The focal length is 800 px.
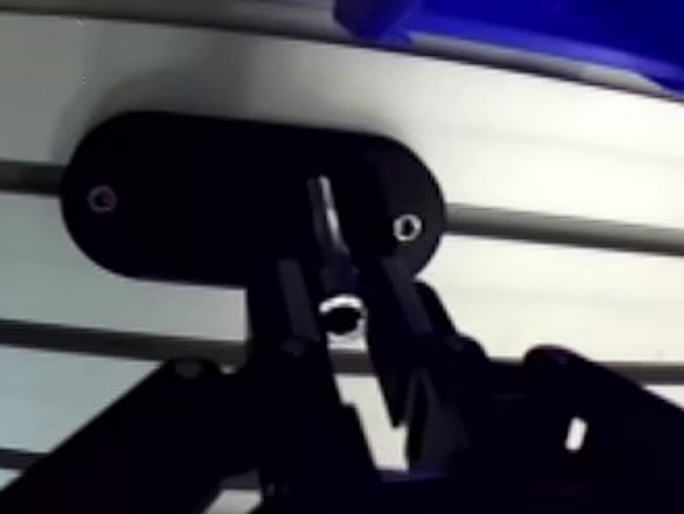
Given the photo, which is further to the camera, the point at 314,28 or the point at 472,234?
the point at 472,234

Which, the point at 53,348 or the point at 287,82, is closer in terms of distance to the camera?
the point at 287,82

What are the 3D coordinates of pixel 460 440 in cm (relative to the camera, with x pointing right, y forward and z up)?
(1.8, 11.5, -2.7)

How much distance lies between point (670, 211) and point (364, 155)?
109 mm

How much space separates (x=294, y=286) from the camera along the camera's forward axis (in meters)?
0.164

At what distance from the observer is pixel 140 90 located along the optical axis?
0.201 meters

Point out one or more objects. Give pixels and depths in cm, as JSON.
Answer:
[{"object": "black oval plate", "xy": [171, 202], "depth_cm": 20.3}]

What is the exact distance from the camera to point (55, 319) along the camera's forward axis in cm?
22.3

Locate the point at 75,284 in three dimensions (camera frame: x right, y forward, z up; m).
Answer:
(-0.076, 0.220, -0.008)

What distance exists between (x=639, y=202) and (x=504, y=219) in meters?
0.046

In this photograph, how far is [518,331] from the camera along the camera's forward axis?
0.830 ft

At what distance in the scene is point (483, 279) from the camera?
0.243 metres

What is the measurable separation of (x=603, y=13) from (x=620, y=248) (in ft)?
0.279

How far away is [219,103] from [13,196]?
0.063 m

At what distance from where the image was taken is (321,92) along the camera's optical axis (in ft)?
0.690

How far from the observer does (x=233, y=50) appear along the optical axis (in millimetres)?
201

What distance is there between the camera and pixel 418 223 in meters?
0.221

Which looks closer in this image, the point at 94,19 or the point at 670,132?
the point at 94,19
